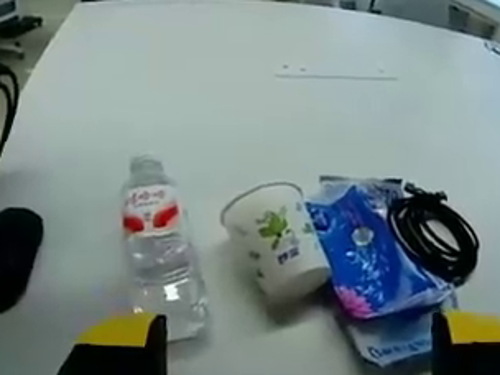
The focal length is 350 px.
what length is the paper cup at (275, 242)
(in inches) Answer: 3.6 inches
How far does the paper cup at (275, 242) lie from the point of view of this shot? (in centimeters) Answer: 24.4 centimeters
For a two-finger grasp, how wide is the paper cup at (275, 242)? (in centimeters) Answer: 5.7 centimeters
